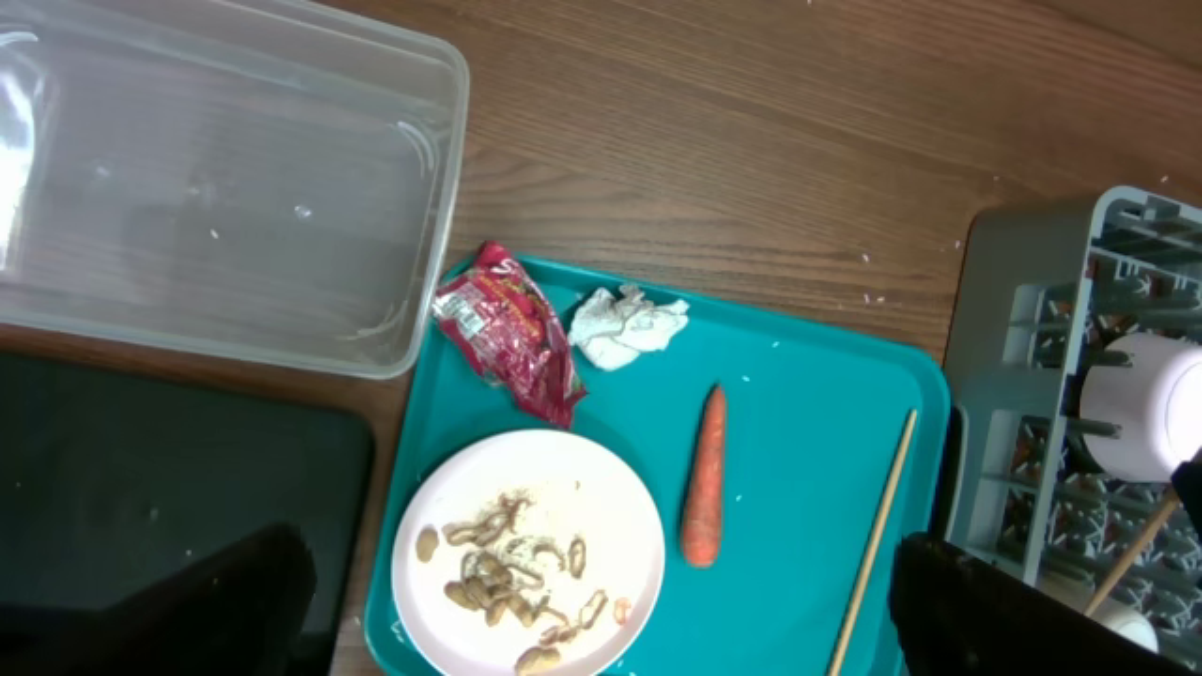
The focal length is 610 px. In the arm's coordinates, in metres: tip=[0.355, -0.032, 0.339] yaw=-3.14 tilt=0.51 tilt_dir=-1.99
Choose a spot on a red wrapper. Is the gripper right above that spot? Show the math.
Red wrapper: pixel (494, 312)
Where the gripper would land: (491, 389)
Gap right in the image ≈ 0.001 m
Gap up in the image ≈ 0.053 m
Image right, in the arm's axes = (cos(yaw), sin(yaw)) = (cos(-3.14), sin(-3.14)) = (-1.000, -0.002)
Image up, in the arm's axes = (-sin(yaw), cos(yaw)) = (0.002, -1.000)
Move = gap right * image right + gap up * image up = 0.001 * (-1.000, -0.002) + 0.053 * (0.002, -1.000) = (-0.001, -0.053) m
Target = tip + move = (0.355, -0.032) + (-0.001, -0.053) = (0.354, -0.085) m
Length of the move = sqrt((-0.001)^2 + (-0.053)^2) = 0.053 m
Lined up (within 0.02 m)? 0.053 >= 0.02, so no
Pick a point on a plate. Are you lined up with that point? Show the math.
Plate: pixel (545, 466)
Where the gripper would land: (491, 389)
Gap right in the image ≈ 0.038 m
Gap up in the image ≈ -0.054 m
Image right, in the arm's axes = (cos(yaw), sin(yaw)) = (cos(-3.14), sin(-3.14)) = (-1.000, -0.002)
Image up, in the arm's axes = (-sin(yaw), cos(yaw)) = (0.002, -1.000)
Move = gap right * image right + gap up * image up = 0.038 * (-1.000, -0.002) + (-0.054) * (0.002, -1.000) = (-0.038, 0.054) m
Target = tip + move = (0.355, -0.032) + (-0.038, 0.054) = (0.317, 0.022) m
Length of the move = sqrt((-0.038)^2 + 0.054^2) = 0.066 m
Lined up (within 0.02 m)? 0.066 >= 0.02, so no
